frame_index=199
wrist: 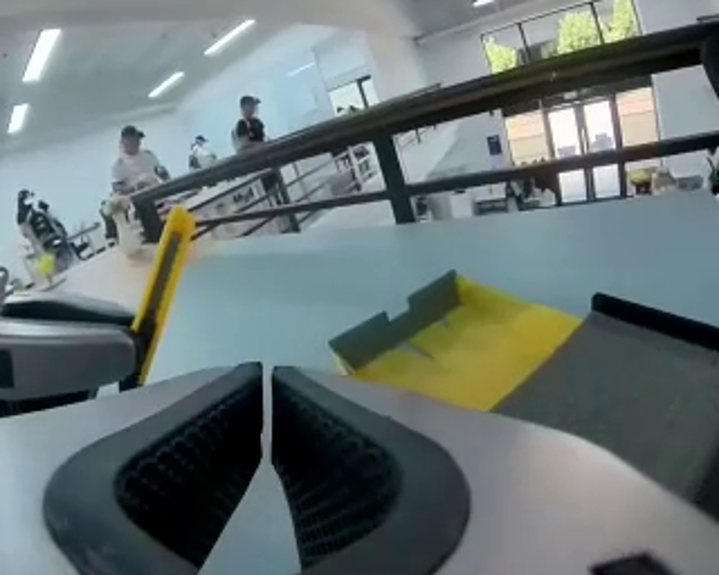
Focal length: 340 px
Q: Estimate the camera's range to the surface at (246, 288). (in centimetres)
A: Approximately 70.7 cm
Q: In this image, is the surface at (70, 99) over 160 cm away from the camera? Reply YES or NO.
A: YES
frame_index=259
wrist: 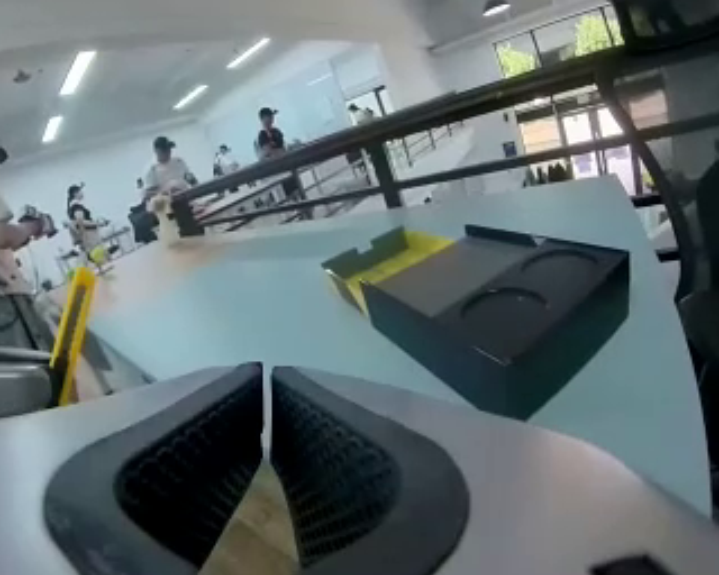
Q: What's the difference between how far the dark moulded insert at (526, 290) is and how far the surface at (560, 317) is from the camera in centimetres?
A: Approximately 5.1 cm
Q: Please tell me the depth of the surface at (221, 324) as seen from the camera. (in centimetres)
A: Approximately 65.5 cm
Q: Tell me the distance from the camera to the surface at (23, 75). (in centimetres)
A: Approximately 188.2 cm
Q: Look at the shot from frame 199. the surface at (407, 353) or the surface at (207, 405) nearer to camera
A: The surface at (207, 405)
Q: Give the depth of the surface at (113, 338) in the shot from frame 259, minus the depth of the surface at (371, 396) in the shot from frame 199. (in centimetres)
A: 61.7 cm
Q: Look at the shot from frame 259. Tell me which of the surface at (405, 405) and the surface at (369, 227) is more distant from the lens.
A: The surface at (369, 227)
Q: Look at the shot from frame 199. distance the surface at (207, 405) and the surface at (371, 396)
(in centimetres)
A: Approximately 4.3 cm
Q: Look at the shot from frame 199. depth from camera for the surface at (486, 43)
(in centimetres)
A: Approximately 514.6 cm
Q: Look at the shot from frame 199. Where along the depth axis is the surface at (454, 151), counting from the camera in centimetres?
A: Approximately 573.9 cm
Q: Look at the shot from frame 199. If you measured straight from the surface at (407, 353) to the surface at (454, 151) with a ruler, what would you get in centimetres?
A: Approximately 606.7 cm
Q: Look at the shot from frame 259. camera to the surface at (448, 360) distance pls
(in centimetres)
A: Approximately 35.4 cm
